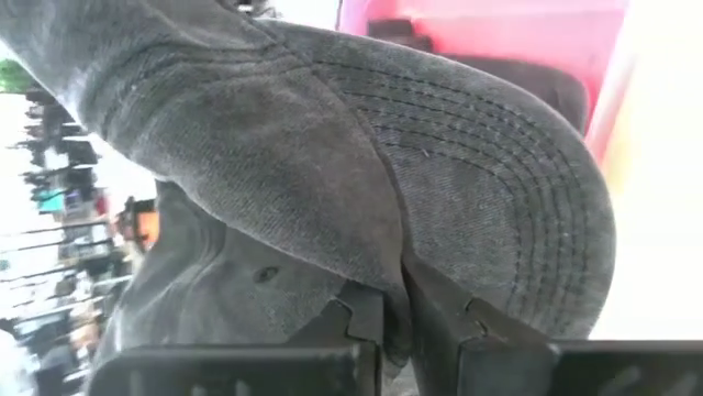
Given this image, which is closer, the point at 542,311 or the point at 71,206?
the point at 542,311

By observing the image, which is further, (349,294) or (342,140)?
(342,140)

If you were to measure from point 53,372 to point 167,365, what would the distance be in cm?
489.9

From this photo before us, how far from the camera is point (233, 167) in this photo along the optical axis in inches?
3.55

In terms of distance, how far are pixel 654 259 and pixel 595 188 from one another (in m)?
0.129

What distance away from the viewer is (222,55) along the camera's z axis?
0.337ft

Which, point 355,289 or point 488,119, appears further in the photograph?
point 488,119

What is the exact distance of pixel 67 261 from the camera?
3.516 meters

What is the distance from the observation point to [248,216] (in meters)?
0.091

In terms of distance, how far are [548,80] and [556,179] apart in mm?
137

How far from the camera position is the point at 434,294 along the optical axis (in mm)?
77

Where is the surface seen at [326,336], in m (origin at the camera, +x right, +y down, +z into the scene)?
(-0.005, 0.023, 0.060)

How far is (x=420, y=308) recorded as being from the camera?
0.263 ft

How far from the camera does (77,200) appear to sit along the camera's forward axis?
3.500 meters

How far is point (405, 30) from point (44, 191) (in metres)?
4.273

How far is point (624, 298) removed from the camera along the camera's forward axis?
8.19 inches

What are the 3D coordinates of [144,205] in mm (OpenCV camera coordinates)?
(-2129, 32, 3580)
